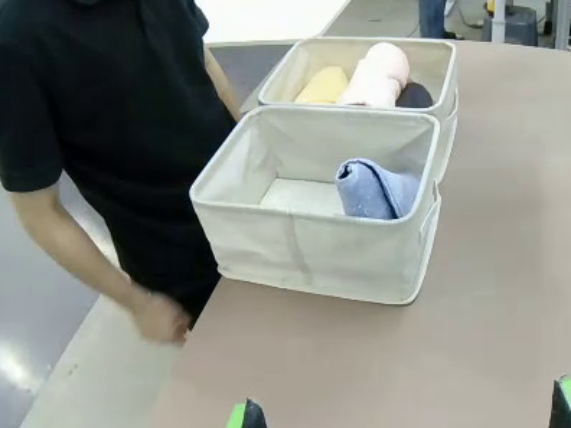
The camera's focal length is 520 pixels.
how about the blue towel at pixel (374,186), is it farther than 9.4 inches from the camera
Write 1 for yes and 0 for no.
1

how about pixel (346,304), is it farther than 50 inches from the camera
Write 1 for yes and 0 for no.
0

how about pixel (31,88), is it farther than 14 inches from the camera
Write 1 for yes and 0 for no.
1

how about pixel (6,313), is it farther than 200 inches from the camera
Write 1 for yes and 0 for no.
0

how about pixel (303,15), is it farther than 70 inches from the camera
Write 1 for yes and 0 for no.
0

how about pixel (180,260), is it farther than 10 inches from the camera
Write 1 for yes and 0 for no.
1

